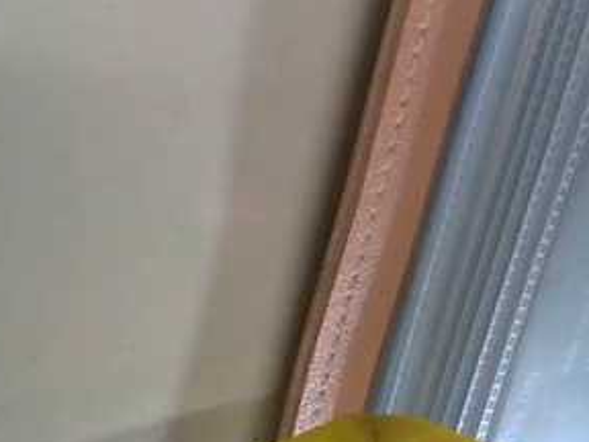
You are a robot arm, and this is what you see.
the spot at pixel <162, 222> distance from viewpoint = 9 cm
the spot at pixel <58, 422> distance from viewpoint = 9 cm
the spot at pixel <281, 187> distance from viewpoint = 9 cm
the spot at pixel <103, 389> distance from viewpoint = 9 cm
